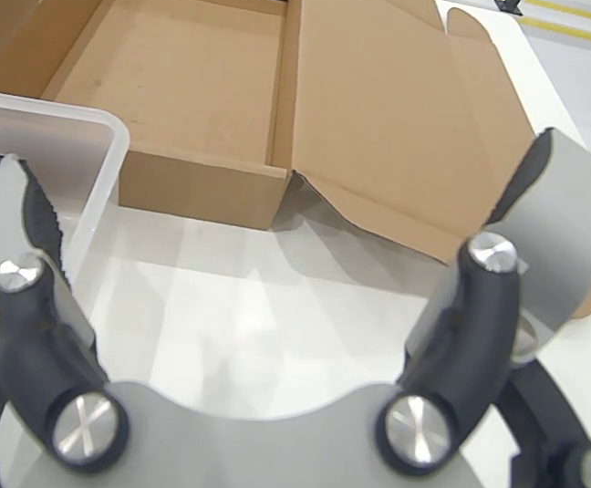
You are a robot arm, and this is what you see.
Q1. In terms of distance to the camera, which is greater: the spot at (x=264, y=46) or the spot at (x=258, y=336)?
a) the spot at (x=258, y=336)
b) the spot at (x=264, y=46)
A1. b)

Q2. The spot at (x=293, y=275) is how far from the camera?
a) 312mm
b) 142mm
A2. a)

Q3. How far is the spot at (x=375, y=413) from me, looking through this camera?
a) 48mm
b) 25mm
c) 34mm
d) 68mm
A3. d)

Q4. Estimate depth: the spot at (x=45, y=324).
a) 200mm
b) 74mm
c) 122mm
A4. b)

Q5. Please compute the straight-line distance between the spot at (x=327, y=207) and the spot at (x=578, y=52).
a) 4460mm
b) 2457mm
A5. b)

Q6. what depth is the spot at (x=327, y=207) at
a) 344mm
b) 704mm
A6. a)

Q7. need distance the spot at (x=258, y=336) to the spot at (x=375, y=413)
a) 28mm
b) 113mm
c) 57mm
d) 225mm
A7. d)

Q8. Give me the range from the camera to the spot at (x=578, y=52).
a) 542mm
b) 1072mm
c) 2119mm
A8. c)

